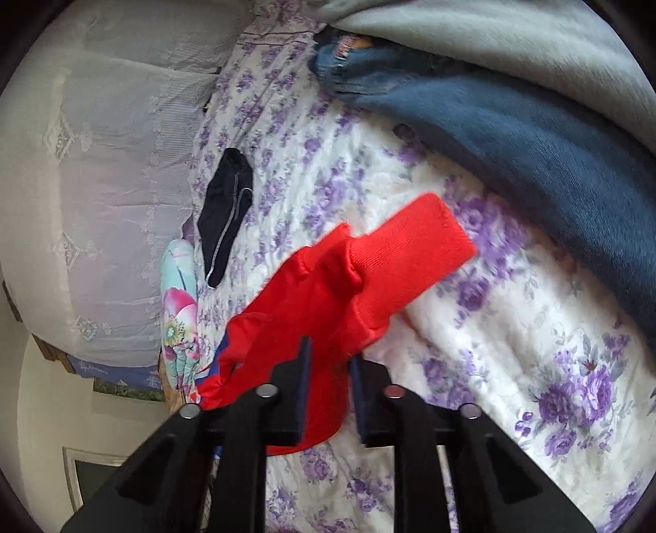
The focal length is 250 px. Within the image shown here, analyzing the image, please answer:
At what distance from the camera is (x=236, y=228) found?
0.457 meters

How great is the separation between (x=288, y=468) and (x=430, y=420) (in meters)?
0.254

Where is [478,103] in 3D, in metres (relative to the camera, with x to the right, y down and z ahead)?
(0.077, -0.091, 0.089)

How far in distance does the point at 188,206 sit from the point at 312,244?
0.732 m

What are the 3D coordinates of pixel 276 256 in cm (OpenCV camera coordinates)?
(-6.6, -2.7, 30.6)

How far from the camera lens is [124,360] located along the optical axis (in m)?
1.012

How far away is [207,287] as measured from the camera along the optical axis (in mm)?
632

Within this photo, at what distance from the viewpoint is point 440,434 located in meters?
0.064

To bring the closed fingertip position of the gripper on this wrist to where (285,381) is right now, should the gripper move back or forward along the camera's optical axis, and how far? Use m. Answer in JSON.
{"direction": "back", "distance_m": 0.042}

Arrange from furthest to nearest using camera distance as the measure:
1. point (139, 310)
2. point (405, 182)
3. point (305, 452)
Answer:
point (139, 310) → point (305, 452) → point (405, 182)

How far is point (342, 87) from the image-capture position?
0.196 meters

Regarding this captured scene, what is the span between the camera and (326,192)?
0.234 m

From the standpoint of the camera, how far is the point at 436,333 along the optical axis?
0.128 metres

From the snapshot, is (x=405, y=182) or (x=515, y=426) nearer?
(x=515, y=426)

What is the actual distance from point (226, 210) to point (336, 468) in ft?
1.505

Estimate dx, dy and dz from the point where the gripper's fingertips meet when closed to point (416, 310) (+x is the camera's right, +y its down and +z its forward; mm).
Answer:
(50, -18, 12)

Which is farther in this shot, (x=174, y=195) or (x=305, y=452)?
(x=174, y=195)

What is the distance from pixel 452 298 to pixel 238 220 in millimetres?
422

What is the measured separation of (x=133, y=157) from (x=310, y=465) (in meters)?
0.850

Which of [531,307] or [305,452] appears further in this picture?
[305,452]

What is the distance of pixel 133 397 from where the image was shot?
55.54 inches

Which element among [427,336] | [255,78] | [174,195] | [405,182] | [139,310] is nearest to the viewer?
[427,336]

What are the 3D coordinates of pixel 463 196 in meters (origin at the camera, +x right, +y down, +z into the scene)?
(0.075, -0.046, 0.122)

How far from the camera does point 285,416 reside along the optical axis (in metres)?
0.071

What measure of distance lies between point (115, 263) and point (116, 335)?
0.449 meters

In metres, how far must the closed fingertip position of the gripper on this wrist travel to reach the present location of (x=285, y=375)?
0.043

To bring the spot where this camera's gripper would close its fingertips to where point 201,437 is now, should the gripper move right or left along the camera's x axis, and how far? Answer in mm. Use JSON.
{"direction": "left", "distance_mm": 40}
